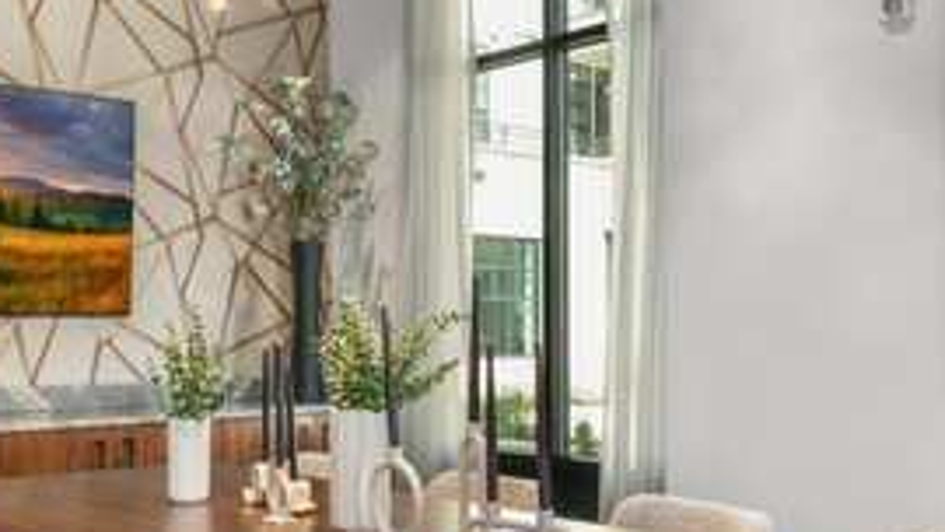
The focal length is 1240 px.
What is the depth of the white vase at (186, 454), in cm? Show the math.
Endpoints: (188, 416), (188, 505)
Actual size ≈ 22.6 cm
Size in the image = 505 - 416 = 89 px
Distance from the camera = focal length * actual size / size in the image = 1240 * 22.6 / 89 = 314.9 cm
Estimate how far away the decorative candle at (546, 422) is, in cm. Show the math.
Endpoints: (542, 347), (547, 520)
Actual size ≈ 33.0 cm
Size in the image = sqrt((547 - 542)^2 + (520 - 347)^2) = 173 px
Distance from the camera = focal length * actual size / size in the image = 1240 * 33.0 / 173 = 236.5 cm
